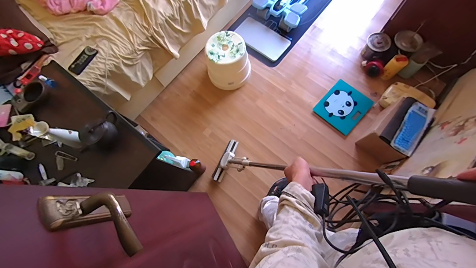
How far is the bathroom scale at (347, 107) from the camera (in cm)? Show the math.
Opposite edges: (326, 93), (360, 120)
Actual size ≈ 26.3 cm
Size in the image = √((360 - 326)² + (120 - 93)²) = 43 px
Focal length ≈ 220 px
Distance from the camera = focal length · actual size / size in the image = 220 · 26.3 / 43 = 134.6 cm
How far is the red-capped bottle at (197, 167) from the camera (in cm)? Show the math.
Opposite edges: (189, 161), (204, 172)
Actual size ≈ 9.9 cm
Size in the image = √((204 - 189)² + (172 - 161)²) = 19 px
Distance from the camera = focal length · actual size / size in the image = 220 · 9.9 / 19 = 114.6 cm
